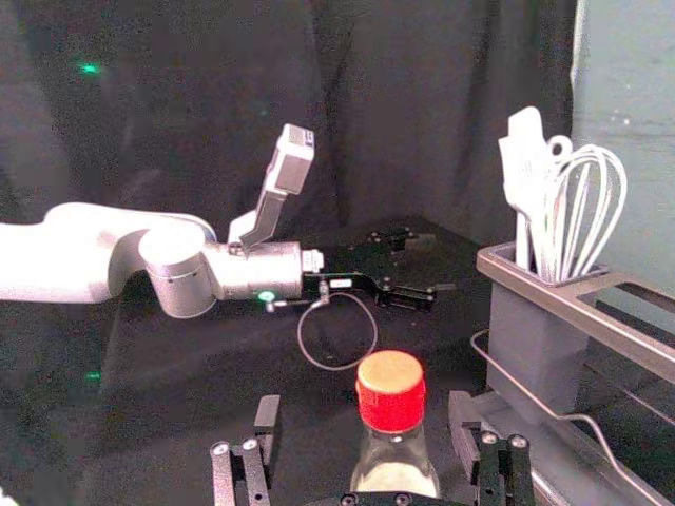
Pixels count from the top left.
the red cap grasp width (cm): 2.9
